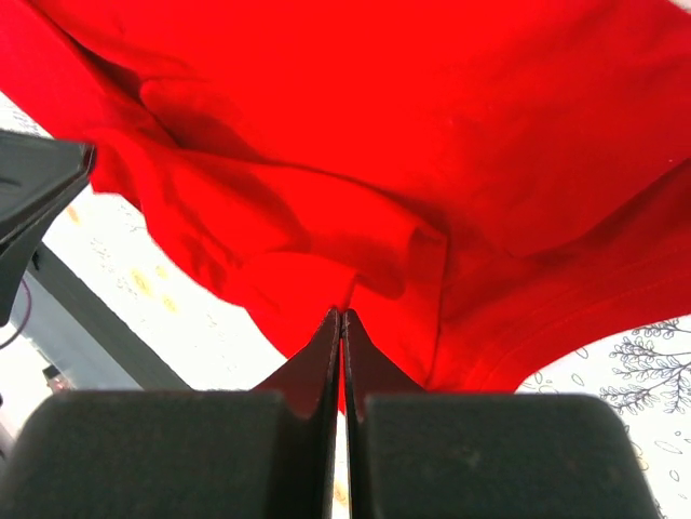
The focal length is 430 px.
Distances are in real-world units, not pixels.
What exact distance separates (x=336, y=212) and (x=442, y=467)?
16.3cm

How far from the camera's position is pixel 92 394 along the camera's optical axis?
0.034 m

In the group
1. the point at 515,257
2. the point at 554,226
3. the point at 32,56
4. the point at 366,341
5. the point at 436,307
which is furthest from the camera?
the point at 32,56

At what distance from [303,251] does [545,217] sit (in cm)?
10.0

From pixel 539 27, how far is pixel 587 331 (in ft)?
0.352

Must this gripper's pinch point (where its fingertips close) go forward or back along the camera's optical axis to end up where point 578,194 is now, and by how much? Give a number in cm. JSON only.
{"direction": "back", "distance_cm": 1.8}

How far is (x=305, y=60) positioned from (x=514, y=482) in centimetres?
17.6

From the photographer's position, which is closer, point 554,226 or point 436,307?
point 554,226

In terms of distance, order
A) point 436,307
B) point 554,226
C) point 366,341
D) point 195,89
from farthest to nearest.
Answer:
1. point 195,89
2. point 436,307
3. point 554,226
4. point 366,341

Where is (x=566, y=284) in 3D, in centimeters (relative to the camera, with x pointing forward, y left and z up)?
(15.7, -8.2, -0.8)

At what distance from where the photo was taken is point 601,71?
116mm

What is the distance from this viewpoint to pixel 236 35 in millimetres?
184

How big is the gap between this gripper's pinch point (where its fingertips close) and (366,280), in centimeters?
3.9

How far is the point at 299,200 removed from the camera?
19.6 cm

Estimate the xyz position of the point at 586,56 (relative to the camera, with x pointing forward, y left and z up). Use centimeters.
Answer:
(11.6, -6.7, 5.7)

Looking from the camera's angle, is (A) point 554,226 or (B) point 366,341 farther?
(A) point 554,226

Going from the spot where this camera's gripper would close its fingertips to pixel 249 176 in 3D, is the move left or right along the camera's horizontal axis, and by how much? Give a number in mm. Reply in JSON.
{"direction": "left", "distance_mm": 45}

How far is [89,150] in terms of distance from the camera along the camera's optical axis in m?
0.185

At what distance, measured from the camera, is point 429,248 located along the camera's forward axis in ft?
0.566

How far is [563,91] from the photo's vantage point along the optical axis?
0.123 m

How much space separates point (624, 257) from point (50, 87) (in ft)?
1.113

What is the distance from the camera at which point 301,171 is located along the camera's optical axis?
19.8 cm

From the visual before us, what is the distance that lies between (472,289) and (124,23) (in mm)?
220

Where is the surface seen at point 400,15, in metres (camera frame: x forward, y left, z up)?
(0.141, -0.018, 0.083)

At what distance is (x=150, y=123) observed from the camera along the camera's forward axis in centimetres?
23.5

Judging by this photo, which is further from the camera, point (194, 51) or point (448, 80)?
point (194, 51)

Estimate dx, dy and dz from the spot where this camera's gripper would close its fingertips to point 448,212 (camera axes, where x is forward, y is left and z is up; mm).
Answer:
(16, -41, 39)
